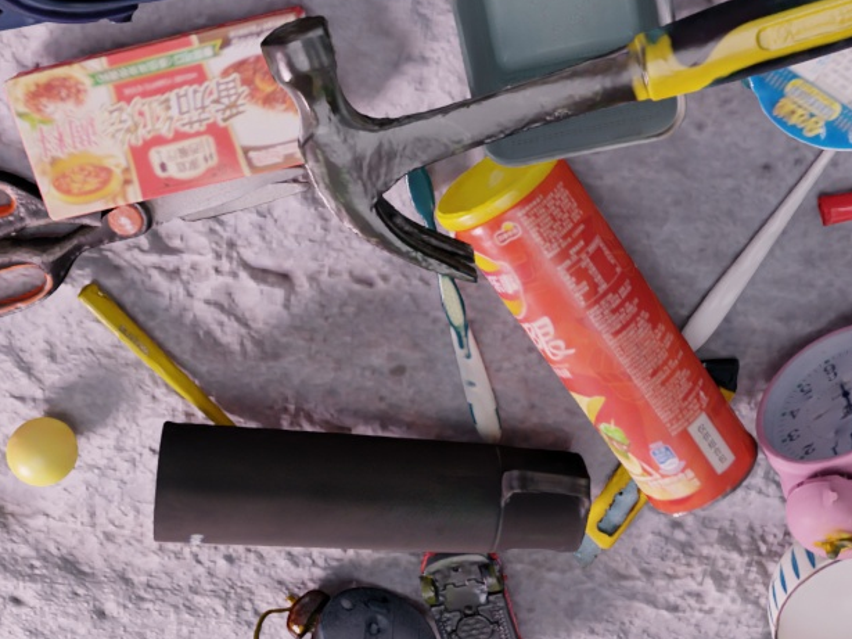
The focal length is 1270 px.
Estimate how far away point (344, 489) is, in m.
0.687
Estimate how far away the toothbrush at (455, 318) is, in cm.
71.1
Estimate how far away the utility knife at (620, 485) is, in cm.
76.4
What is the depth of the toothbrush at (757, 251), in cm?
68.3
